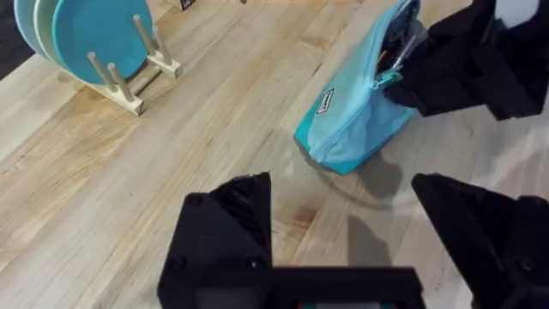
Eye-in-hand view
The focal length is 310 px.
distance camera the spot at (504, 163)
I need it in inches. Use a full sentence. The spot at (504, 163) appears at a camera distance of 14.9 inches.
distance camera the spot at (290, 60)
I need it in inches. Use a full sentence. The spot at (290, 60) appears at a camera distance of 16.6 inches.
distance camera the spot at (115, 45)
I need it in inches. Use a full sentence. The spot at (115, 45) appears at a camera distance of 13.7 inches.
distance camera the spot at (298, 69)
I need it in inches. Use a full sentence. The spot at (298, 69) appears at a camera distance of 16.4 inches.
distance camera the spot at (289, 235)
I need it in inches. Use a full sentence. The spot at (289, 235) appears at a camera distance of 12.8 inches.
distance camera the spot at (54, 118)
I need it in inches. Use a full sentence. The spot at (54, 118) appears at a camera distance of 14.3 inches.
